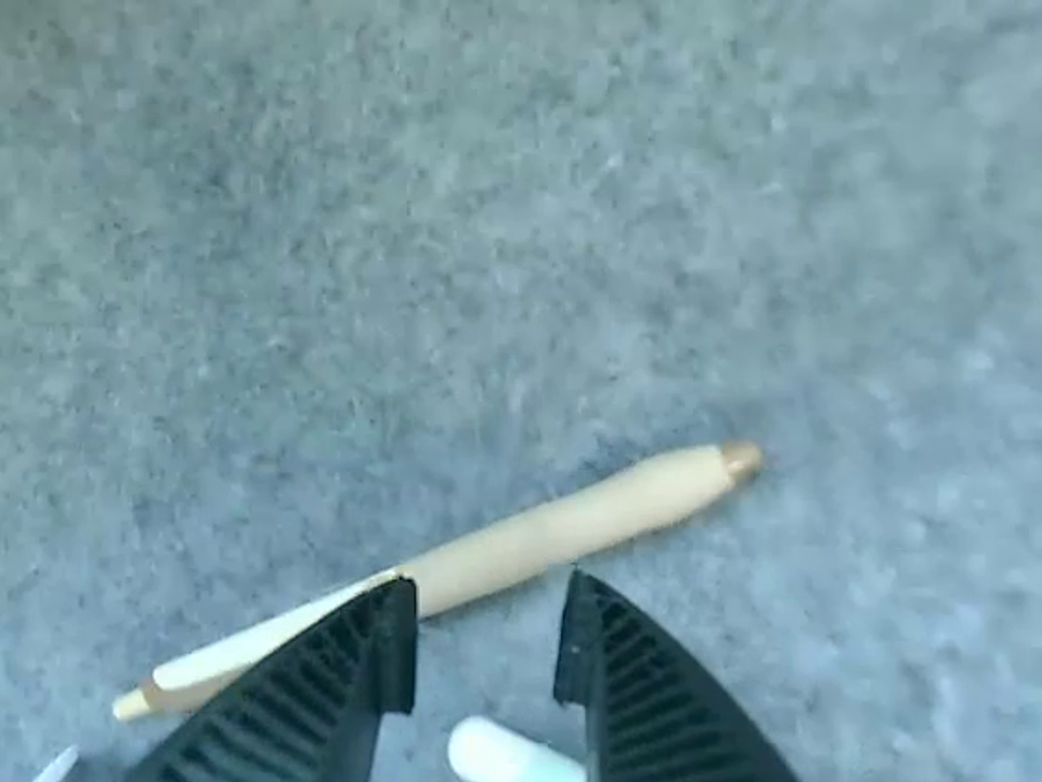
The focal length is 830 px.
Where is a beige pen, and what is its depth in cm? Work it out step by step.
Location: (478, 560)
Opposite edges: (425, 552), (447, 608)
Size in pixels = sqrt((447 - 425)**2 + (608 - 552)**2) = 60 px
Real size ~ 1.1 cm
Distance = focal length * real size / size in pixels = 830 * 1.1 / 60 = 15.2 cm
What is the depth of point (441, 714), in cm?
16.2
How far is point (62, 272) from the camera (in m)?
0.19
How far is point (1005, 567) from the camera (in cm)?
12.6
